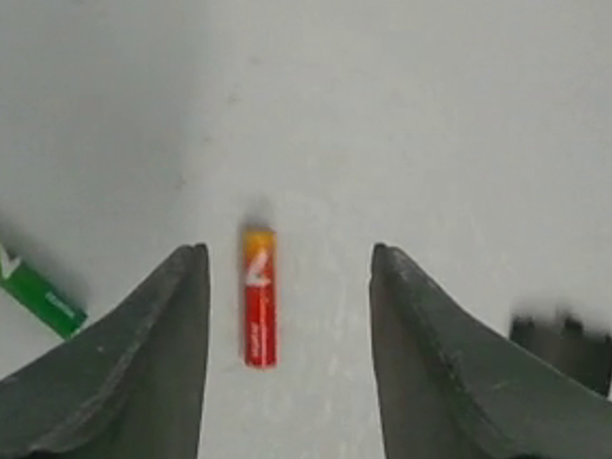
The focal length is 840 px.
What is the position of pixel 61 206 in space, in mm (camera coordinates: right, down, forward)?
(-76, -7, 261)

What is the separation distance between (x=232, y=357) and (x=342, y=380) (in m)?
0.037

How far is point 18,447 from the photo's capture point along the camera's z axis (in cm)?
6.8

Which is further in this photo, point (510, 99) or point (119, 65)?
point (510, 99)

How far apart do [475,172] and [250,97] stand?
0.079 meters

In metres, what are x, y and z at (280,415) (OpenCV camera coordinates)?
(-0.008, 0.060, 0.277)

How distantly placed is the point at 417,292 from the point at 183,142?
0.160 m

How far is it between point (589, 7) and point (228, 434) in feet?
0.612

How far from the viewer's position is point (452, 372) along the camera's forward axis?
0.091 m

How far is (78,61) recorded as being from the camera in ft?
0.845

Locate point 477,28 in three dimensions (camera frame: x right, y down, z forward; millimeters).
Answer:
(57, -67, 277)

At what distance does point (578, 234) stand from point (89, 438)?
0.800 feet

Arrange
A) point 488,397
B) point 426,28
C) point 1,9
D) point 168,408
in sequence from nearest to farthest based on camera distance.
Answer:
point 488,397 → point 168,408 → point 1,9 → point 426,28

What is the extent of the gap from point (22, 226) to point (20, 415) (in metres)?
0.191

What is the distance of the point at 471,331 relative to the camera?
0.104 meters

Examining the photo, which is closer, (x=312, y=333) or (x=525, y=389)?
(x=525, y=389)

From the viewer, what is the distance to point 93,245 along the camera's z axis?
10.36 inches

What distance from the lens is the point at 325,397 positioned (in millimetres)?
279

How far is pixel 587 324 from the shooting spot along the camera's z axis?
290 millimetres

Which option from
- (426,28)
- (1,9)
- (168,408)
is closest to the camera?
(168,408)

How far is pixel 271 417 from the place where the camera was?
277 mm

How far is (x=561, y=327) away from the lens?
0.944ft

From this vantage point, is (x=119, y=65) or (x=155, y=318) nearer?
(x=155, y=318)
